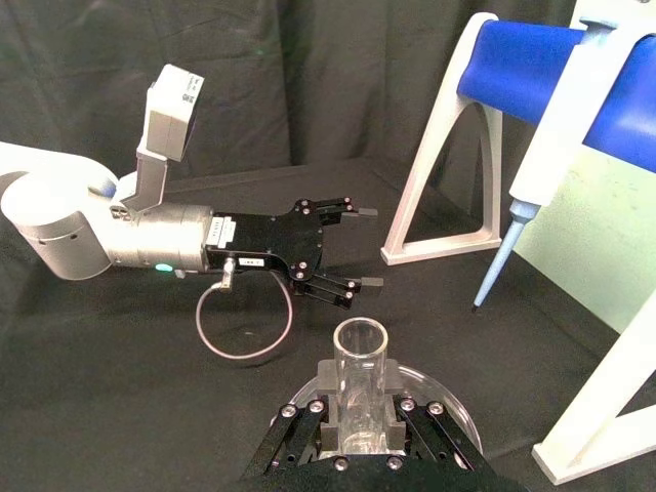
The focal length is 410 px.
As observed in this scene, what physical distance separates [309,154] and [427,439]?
2.307 ft

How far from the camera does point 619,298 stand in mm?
713

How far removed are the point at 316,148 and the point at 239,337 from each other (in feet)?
1.560

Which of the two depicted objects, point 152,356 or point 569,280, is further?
point 569,280

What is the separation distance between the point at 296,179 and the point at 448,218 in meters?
0.276

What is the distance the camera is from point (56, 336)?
0.400 m

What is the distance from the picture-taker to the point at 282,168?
2.500 feet

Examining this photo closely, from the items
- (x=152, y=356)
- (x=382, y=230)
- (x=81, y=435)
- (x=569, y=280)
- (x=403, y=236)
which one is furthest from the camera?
(x=569, y=280)

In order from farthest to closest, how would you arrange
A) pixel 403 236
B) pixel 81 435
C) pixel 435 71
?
1. pixel 435 71
2. pixel 403 236
3. pixel 81 435

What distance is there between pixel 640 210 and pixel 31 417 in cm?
83.5

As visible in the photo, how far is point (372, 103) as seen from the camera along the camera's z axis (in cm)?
74.6

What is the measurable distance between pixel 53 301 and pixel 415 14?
0.675 m

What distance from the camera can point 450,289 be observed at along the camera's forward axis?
471mm

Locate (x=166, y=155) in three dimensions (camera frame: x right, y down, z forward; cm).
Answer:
(-10.0, -5.7, 24.9)

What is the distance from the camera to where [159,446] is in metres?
0.307

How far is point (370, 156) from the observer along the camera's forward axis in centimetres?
80.8

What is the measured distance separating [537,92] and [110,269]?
1.617 feet

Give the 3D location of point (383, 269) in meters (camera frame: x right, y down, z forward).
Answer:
(0.070, 0.027, 0.502)

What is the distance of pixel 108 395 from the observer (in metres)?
0.345

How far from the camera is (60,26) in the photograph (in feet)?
1.884

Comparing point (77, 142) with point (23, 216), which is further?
point (77, 142)

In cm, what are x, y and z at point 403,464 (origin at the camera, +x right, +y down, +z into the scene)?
(1.8, 5.2, 9.7)

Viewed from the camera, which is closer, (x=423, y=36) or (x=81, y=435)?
(x=81, y=435)
